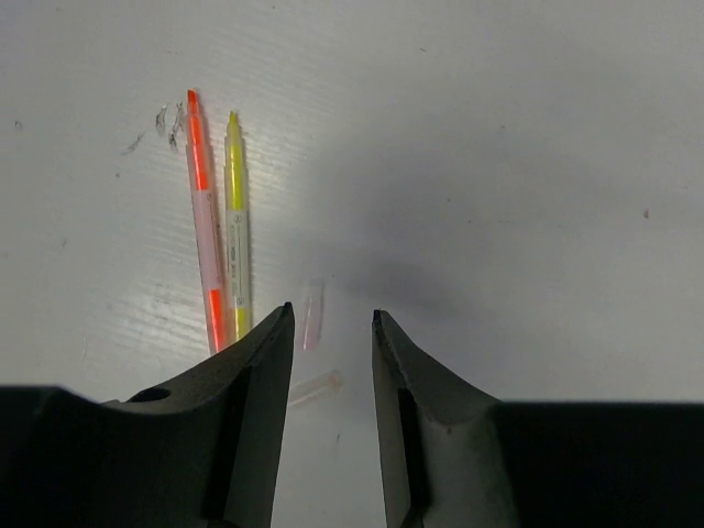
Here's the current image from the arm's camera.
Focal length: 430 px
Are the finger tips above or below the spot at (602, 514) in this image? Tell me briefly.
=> The finger tips appear above the spot at (602, 514) in the image.
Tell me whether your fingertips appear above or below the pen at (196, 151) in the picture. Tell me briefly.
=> In the picture, the fingertips are below the pen at (196, 151).
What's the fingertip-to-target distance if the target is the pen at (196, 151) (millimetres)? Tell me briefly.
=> The gap from the gripper tips to the pen at (196, 151) is around 113 millimeters.
